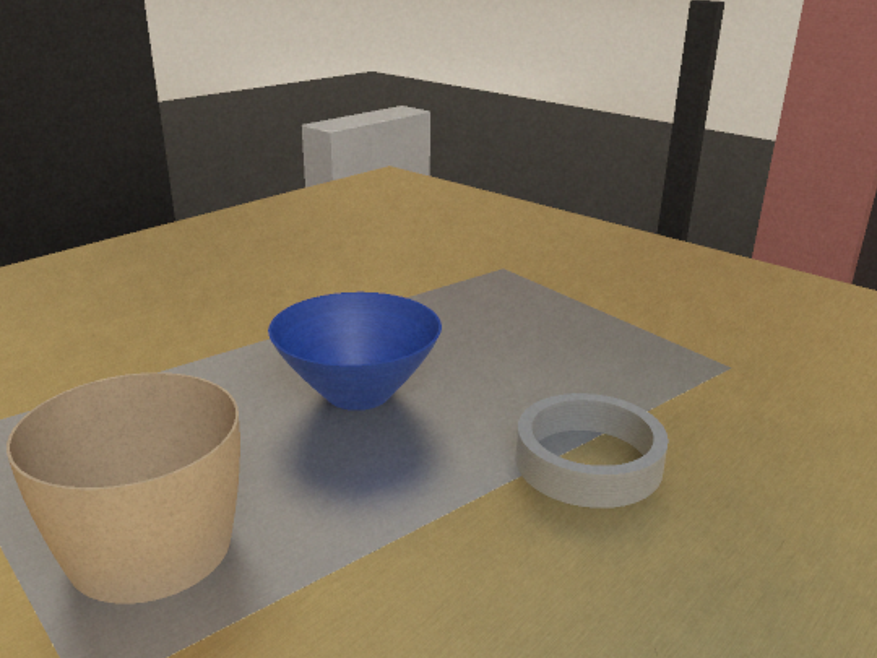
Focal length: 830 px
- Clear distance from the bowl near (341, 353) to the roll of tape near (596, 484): 76 millimetres
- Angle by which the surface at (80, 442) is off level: 82 deg
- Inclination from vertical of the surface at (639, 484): 0 deg
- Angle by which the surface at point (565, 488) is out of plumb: 0 deg
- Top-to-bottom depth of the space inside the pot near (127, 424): 71 millimetres
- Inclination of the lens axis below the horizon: 26 deg
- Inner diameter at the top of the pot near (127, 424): 104 millimetres
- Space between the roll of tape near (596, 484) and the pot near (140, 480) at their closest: 168 millimetres
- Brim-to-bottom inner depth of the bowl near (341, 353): 51 millimetres
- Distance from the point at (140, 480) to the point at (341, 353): 185 millimetres
